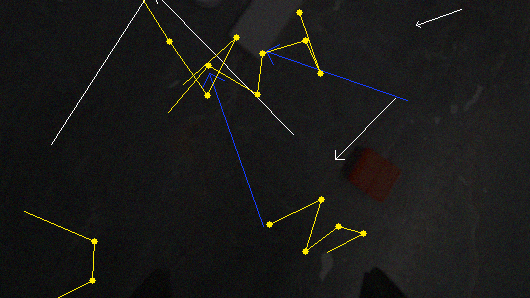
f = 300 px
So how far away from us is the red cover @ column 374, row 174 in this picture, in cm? Approx. 12.9 cm.
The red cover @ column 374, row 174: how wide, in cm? Approx. 1.8 cm.
